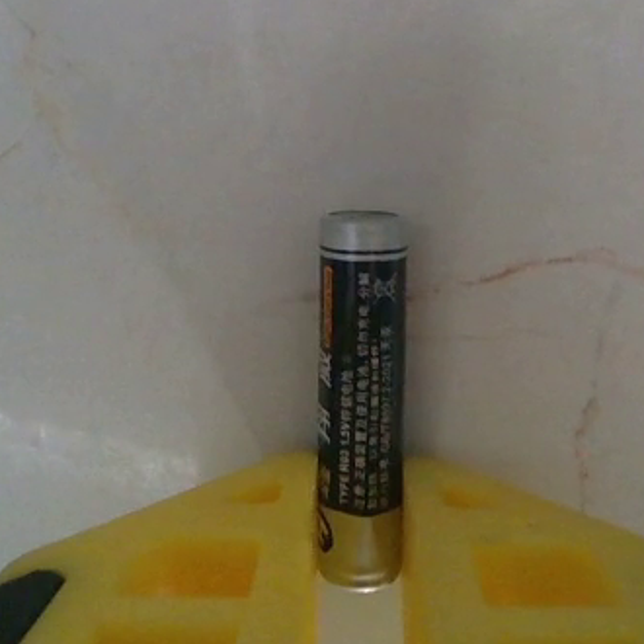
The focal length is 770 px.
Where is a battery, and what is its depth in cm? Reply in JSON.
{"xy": [362, 334], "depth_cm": 8.2}
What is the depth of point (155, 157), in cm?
9.0
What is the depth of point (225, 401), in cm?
9.3
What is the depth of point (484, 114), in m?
0.087
